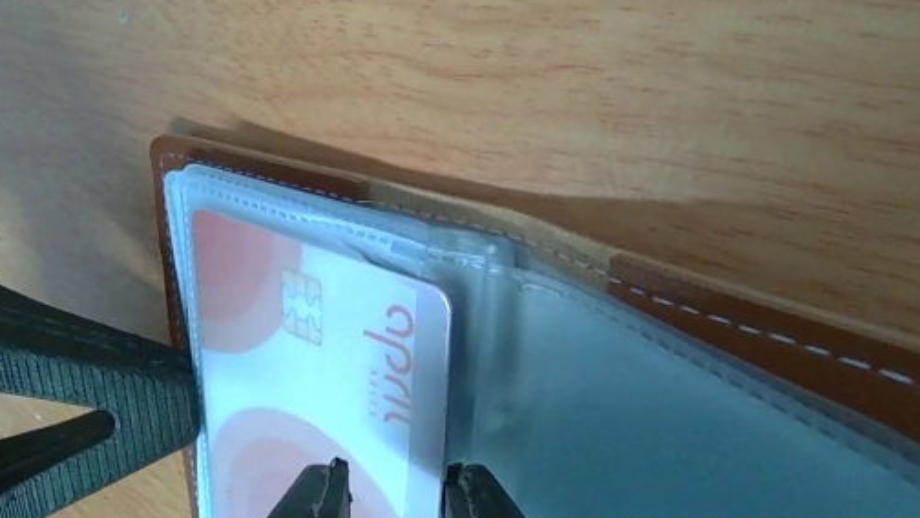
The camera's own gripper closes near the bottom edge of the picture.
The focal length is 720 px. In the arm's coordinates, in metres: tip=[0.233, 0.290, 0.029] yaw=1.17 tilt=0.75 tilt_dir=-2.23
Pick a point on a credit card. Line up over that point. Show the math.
Credit card: at (325, 345)
Spot straight below the gripper: (430, 478)
Offset right in the picture: about -0.019 m
Offset up in the picture: about 0.015 m
Picture right, in the arm's axes = (cos(yaw), sin(yaw)) = (cos(1.17), sin(1.17)) = (0.390, 0.921)
Picture up, in the arm's axes = (-sin(yaw), cos(yaw)) = (-0.921, 0.390)
Move = offset right * picture right + offset up * picture up = -0.019 * (0.390, 0.921) + 0.015 * (-0.921, 0.390) = (-0.021, -0.012) m
Goal = tip + move = (0.233, 0.290) + (-0.021, -0.012) = (0.212, 0.278) m
Distance to move = sqrt((-0.021)^2 + (-0.012)^2) = 0.024 m
Lined up before moving (within 0.02 m)? 0.024 >= 0.02, so no
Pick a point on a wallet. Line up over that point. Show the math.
Wallet: at (747, 467)
Spot straight below the gripper: (430, 478)
Offset right in the picture: about 0.039 m
Offset up in the picture: about 0.016 m
Picture right, in the arm's axes = (cos(yaw), sin(yaw)) = (cos(1.17), sin(1.17)) = (0.390, 0.921)
Picture up, in the arm's axes = (-sin(yaw), cos(yaw)) = (-0.921, 0.390)
Move = offset right * picture right + offset up * picture up = 0.039 * (0.390, 0.921) + 0.016 * (-0.921, 0.390) = (0.000, 0.042) m
Goal = tip + move = (0.233, 0.290) + (0.000, 0.042) = (0.233, 0.332) m
Distance to move = sqrt(0.000^2 + 0.042^2) = 0.042 m
Lined up before moving (within 0.02 m)? 0.042 >= 0.02, so no
